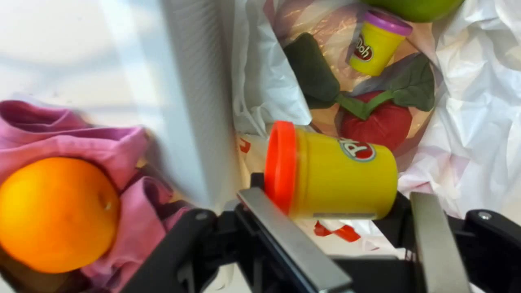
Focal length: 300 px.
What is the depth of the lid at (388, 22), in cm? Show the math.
Real size ≈ 4.7 cm
Endpoints: (364, 14), (412, 30)
Size in pixels = sqrt((412 - 364)^2 + (30 - 14)^2) = 51 px
Distance from the camera = focal length * real size / size in pixels = 300 * 4.7 / 51 = 27.6 cm
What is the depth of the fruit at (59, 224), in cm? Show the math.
Real size ≈ 7.2 cm
Endpoints: (59, 157), (59, 272)
Size in pixels = 272 - 157 = 115 px
Distance from the camera = focal length * real size / size in pixels = 300 * 7.2 / 115 = 18.8 cm
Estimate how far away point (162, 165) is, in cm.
23.8
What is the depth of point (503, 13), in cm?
24.1
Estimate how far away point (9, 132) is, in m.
0.189
